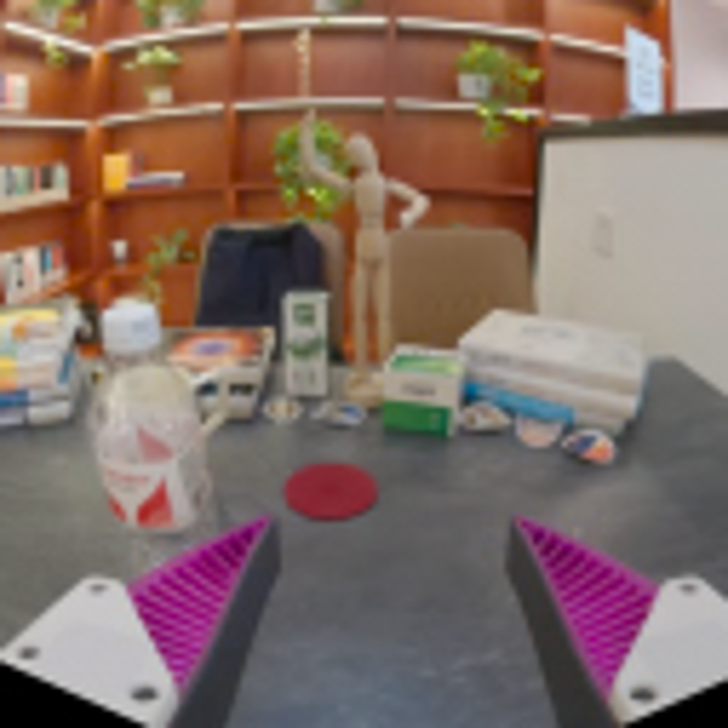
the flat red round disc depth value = 45.4cm
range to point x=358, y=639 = 30.2cm
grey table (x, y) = x=375, y=633
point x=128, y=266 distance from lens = 260.8cm
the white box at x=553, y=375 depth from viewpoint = 56.2cm
